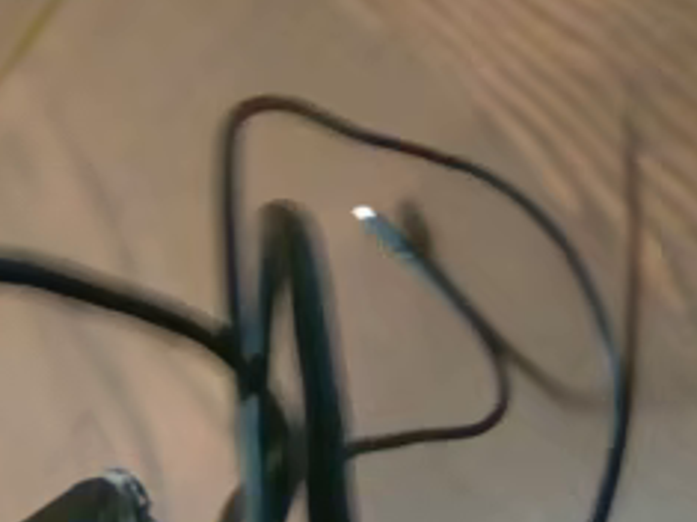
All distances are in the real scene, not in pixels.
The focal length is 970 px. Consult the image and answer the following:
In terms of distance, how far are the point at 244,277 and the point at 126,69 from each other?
20.4 centimetres

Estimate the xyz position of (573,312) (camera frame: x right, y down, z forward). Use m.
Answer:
(0.088, 0.020, 0.365)

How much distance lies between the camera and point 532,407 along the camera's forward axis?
1.200 ft

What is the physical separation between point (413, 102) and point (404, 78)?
1.5cm

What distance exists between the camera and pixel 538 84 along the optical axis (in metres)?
0.407

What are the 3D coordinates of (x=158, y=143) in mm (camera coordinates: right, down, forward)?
(-109, -69, 579)

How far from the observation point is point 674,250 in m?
0.344

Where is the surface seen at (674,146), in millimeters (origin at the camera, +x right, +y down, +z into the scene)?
(125, -44, 355)

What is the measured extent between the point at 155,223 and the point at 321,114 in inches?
4.98

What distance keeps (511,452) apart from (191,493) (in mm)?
179

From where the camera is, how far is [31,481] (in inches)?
22.14

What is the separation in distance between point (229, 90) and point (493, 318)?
0.235 meters

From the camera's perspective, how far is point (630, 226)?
359mm

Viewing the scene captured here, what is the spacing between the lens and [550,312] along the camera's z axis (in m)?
0.372

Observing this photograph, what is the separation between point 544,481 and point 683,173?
0.415 feet

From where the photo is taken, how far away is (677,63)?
0.364m

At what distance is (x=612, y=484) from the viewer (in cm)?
33.5

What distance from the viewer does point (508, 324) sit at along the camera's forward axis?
38.3 cm
